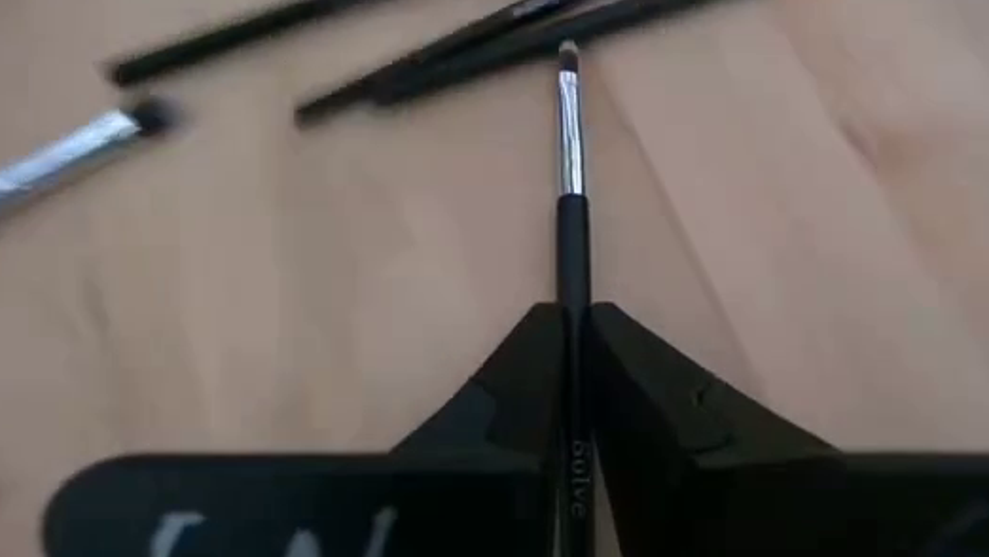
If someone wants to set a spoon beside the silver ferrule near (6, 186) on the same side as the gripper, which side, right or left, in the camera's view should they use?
right

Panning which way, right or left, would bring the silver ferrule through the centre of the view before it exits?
left

